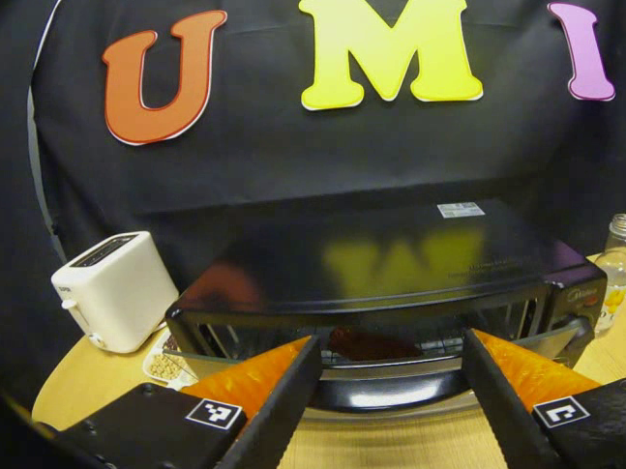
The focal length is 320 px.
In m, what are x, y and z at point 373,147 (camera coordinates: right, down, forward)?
(0.099, -0.166, 0.493)

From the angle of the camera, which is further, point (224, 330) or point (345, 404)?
point (224, 330)

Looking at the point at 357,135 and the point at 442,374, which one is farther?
the point at 357,135

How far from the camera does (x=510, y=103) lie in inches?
17.04

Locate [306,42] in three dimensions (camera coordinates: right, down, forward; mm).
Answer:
(-35, -373, 444)

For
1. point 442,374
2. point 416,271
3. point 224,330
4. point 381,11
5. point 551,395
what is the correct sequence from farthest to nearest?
point 381,11
point 224,330
point 416,271
point 442,374
point 551,395

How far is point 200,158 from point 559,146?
69.8 centimetres

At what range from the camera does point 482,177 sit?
48.7 centimetres

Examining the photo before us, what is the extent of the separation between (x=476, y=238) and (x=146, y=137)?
597mm

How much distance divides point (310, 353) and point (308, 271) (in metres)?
0.10

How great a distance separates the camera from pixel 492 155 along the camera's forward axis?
0.47m

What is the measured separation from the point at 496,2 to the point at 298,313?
700mm

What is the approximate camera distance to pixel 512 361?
9.6cm

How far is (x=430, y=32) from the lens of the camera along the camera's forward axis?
0.41m

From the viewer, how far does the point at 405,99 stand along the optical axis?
45.9cm

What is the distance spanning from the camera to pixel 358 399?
15.7 centimetres

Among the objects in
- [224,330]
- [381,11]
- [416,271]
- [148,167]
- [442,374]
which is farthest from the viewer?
[148,167]

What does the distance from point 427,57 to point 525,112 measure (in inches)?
8.86

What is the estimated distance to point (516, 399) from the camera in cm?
7.0

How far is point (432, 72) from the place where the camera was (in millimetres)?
438

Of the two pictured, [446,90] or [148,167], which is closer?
[446,90]

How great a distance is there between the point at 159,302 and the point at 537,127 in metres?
0.79

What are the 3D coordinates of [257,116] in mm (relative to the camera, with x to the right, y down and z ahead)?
(-105, -224, 495)
